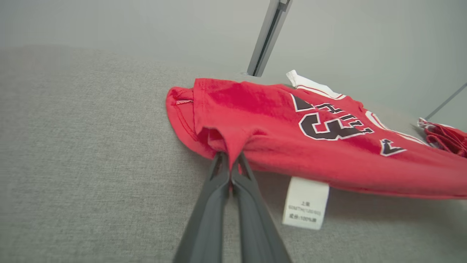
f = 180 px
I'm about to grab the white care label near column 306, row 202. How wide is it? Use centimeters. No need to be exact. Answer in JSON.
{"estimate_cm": 3}
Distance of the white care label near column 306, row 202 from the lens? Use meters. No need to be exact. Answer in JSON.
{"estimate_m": 0.12}
